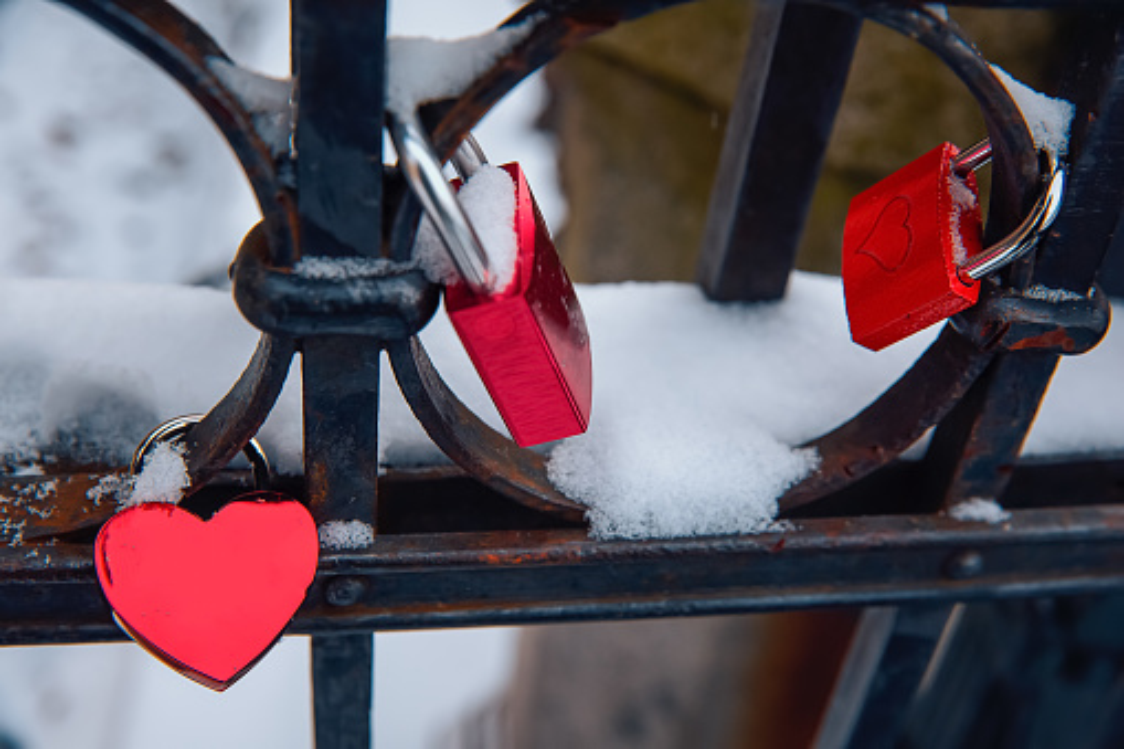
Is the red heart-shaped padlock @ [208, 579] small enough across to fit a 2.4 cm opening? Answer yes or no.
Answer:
No.
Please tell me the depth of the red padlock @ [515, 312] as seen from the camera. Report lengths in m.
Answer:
0.271 m.
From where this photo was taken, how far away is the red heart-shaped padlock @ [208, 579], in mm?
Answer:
302 mm.
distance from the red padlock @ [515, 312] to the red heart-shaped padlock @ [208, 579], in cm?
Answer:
9.3 cm.
